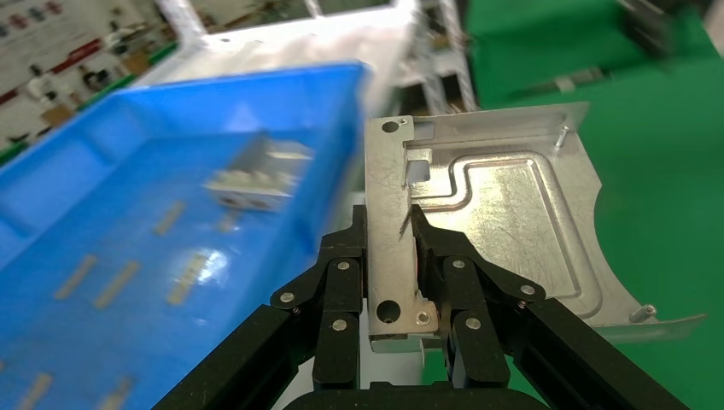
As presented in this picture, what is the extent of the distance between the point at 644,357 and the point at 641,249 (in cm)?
13.4

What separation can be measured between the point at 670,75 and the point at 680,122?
136 mm

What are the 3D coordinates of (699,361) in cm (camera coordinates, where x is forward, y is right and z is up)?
(33.9, 30.9, -14.0)

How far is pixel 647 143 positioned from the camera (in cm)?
54.2

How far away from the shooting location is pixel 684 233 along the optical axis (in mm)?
429

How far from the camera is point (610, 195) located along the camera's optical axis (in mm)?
503

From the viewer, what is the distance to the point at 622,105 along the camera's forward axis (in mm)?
618

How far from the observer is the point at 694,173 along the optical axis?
0.478 meters

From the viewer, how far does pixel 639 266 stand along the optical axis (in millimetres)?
420

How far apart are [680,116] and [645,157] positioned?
0.342ft

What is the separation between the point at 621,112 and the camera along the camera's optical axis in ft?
1.994

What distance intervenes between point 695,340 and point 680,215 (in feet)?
0.542

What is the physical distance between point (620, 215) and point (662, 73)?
1.135 ft

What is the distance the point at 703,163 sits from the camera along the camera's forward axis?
0.484m

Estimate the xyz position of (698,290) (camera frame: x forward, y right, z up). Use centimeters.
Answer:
(38.1, 34.7, -8.4)

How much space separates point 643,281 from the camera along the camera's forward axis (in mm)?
408

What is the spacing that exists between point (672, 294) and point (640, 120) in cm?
31.7

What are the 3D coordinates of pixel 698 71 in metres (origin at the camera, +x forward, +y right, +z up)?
(0.607, 0.552, 0.228)
